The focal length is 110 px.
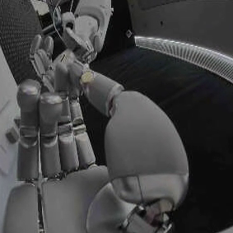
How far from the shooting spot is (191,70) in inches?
46.59

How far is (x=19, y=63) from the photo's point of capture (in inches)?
8.86

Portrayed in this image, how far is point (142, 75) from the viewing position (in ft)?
4.58

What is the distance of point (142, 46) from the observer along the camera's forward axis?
2328mm

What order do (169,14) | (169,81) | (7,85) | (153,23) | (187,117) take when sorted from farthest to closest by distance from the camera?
(153,23), (169,14), (169,81), (187,117), (7,85)

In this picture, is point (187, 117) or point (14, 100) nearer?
point (14, 100)

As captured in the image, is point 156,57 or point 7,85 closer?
point 7,85

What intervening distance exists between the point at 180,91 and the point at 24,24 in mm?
1214

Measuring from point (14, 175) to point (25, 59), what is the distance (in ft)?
0.98

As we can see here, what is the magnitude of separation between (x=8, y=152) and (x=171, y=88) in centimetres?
122.7

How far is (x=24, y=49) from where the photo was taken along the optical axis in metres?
0.26

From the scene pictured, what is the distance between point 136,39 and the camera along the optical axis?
2464 millimetres

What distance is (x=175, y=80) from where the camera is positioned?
1.12m

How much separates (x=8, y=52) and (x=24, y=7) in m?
0.28

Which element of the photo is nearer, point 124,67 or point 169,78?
point 169,78

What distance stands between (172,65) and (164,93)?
0.59 metres

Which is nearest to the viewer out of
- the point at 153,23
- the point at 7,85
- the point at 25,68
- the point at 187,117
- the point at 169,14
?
the point at 7,85

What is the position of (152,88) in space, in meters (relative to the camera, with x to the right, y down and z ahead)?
(0.390, -0.231, 1.145)

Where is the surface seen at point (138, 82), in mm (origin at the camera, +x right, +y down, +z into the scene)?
(270, -317, 1294)

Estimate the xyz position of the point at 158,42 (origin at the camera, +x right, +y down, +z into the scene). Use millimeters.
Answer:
(818, -1069, 1820)

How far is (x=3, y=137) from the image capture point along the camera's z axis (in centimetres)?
13.1

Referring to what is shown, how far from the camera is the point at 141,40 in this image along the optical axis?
2.29 m

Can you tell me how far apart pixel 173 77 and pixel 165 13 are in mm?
1129
